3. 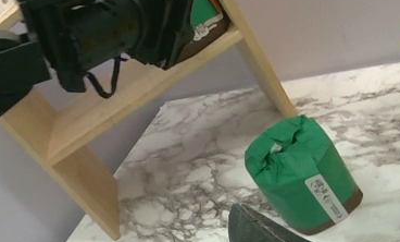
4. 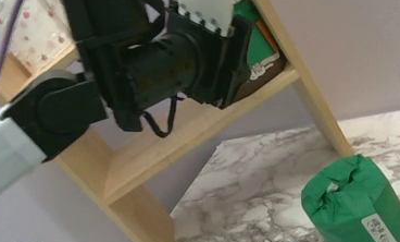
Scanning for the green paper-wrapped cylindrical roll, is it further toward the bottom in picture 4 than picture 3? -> Yes
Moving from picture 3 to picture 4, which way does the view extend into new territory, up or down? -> Up
